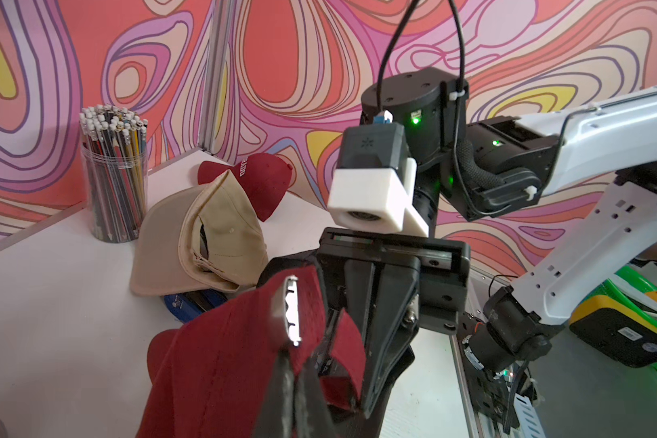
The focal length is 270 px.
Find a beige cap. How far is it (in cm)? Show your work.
Position in the image: (173, 266)
Opposite edges: (134, 260), (258, 222)
Apparent span = √((258 - 134)² + (260 - 222)²) = 130 px
Physical span ≈ 21.2 cm
Distance = focal length · physical span / apparent span = 270 · 21.2 / 130 = 44.0 cm
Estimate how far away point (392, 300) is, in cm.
16.9
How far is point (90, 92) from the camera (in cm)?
46.0
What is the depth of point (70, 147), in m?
0.46
